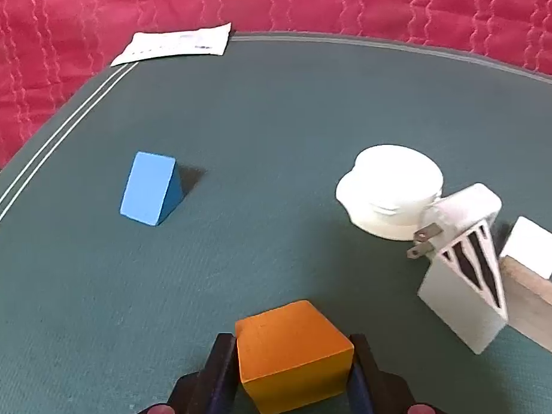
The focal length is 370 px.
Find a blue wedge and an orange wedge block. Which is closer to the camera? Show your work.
Blue wedge: pixel (150, 187), depth ≈ 19.0 cm
Orange wedge block: pixel (290, 354), depth ≈ 10.1 cm
Comparison: 10.1 < 19.0
Answer: orange wedge block
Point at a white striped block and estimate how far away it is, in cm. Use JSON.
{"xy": [466, 291], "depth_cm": 13.5}
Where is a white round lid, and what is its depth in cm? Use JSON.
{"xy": [391, 192], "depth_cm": 18.1}
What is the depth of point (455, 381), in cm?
13.6
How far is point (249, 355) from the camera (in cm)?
10.4
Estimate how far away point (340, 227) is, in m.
0.19
